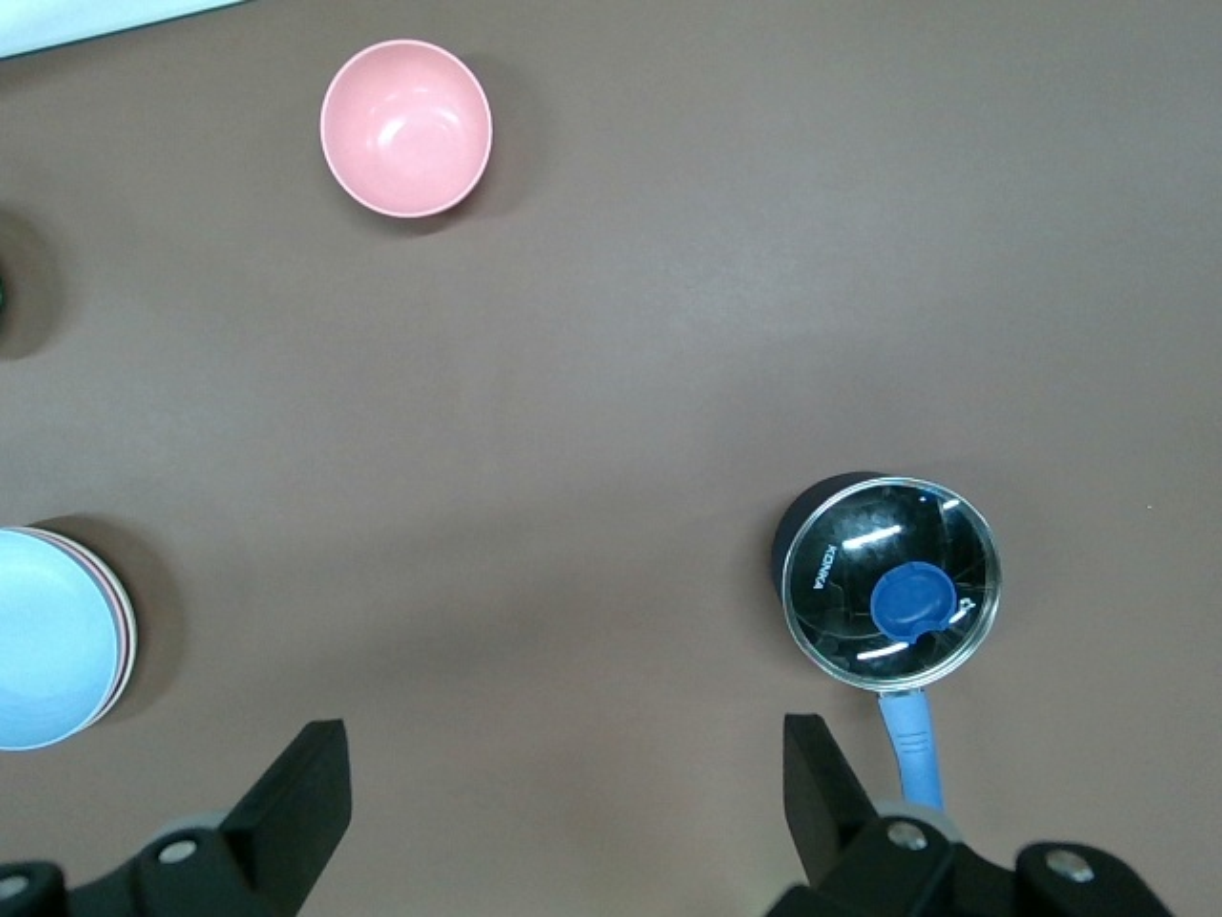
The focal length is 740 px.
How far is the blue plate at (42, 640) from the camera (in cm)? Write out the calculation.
Physical size ~ 16.7 cm
Edges: (60, 549), (60, 740)
Size in the image = 740 - 549 = 191 px
Distance from the camera = focal length * physical size / size in the image = 740 * 16.7 / 191 = 64.7 cm
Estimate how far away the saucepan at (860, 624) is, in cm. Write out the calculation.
Physical size ~ 15.7 cm
Edges: (781, 602), (971, 655)
Size in the image = sqrt((971 - 781)**2 + (655 - 602)**2) = 197 px
Distance from the camera = focal length * physical size / size in the image = 740 * 15.7 / 197 = 59.0 cm
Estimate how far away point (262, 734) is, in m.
0.692
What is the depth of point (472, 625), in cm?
67.3
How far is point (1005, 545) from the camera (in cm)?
65.1
